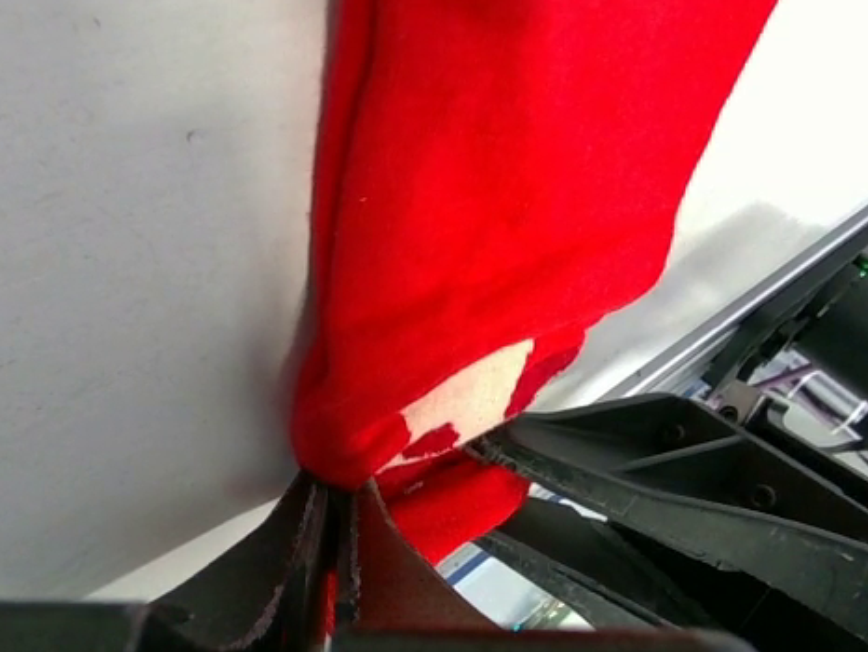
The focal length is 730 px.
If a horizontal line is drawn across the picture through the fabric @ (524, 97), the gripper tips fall below it.
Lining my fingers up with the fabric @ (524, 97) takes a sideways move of 3 centimeters right.
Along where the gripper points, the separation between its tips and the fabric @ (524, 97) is 1 centimeter.
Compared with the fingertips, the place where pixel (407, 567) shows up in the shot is lower.
